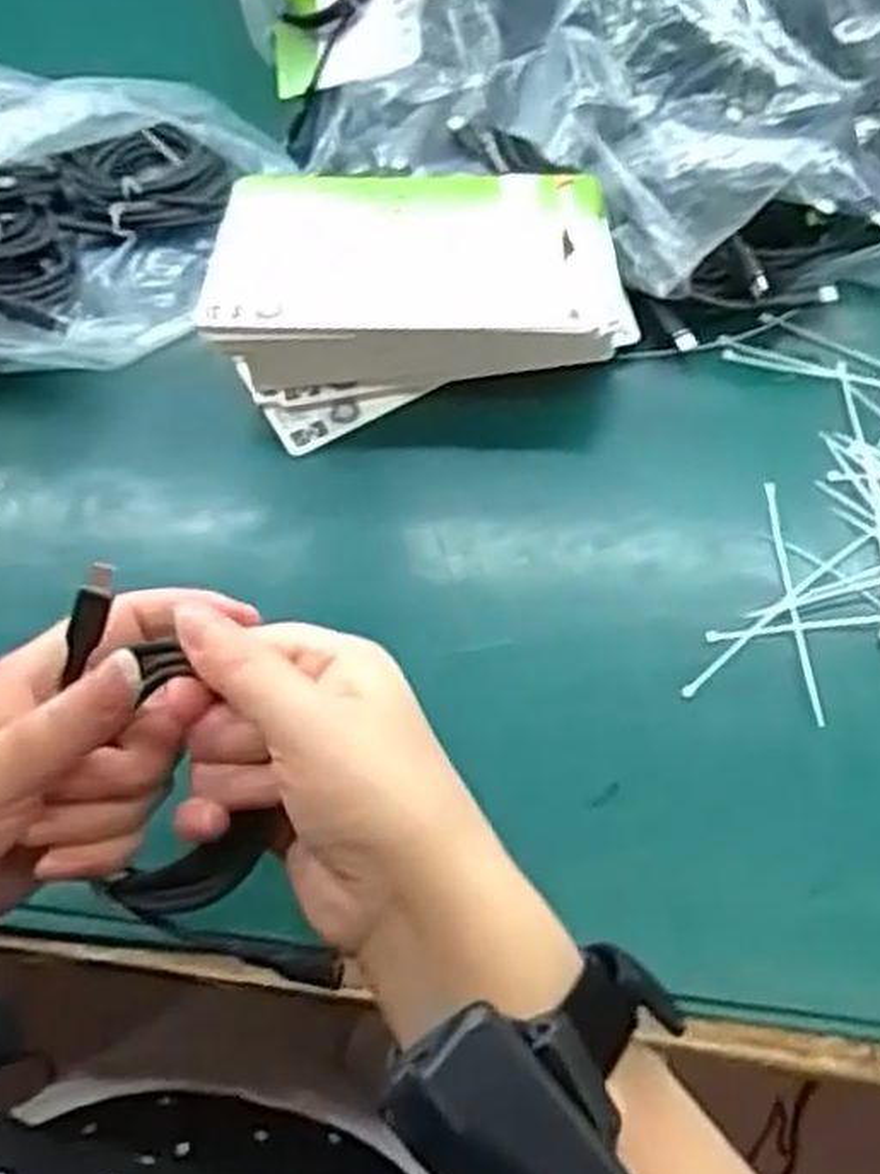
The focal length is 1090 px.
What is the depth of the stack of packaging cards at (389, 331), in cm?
53.8
